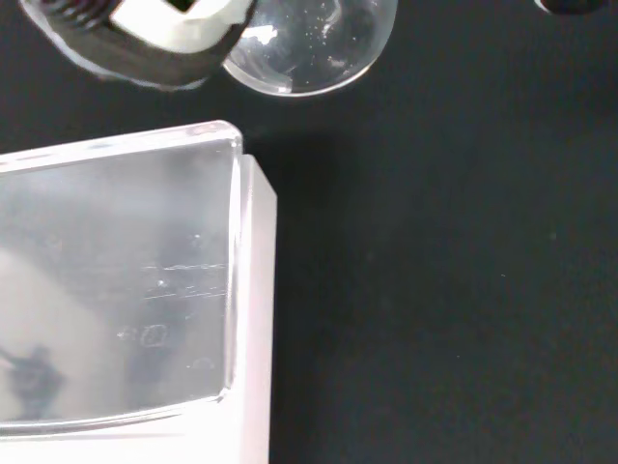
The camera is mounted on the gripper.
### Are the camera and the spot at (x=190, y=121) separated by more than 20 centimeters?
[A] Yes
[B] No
A

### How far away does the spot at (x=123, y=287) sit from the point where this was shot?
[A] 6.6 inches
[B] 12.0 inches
B

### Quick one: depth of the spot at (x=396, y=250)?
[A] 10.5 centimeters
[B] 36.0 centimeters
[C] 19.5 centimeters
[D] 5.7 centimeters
B

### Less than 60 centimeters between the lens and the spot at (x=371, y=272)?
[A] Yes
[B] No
A

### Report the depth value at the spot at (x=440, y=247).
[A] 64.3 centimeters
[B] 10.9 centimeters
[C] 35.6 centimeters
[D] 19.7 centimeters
C

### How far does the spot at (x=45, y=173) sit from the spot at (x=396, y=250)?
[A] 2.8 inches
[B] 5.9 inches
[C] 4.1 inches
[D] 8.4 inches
D

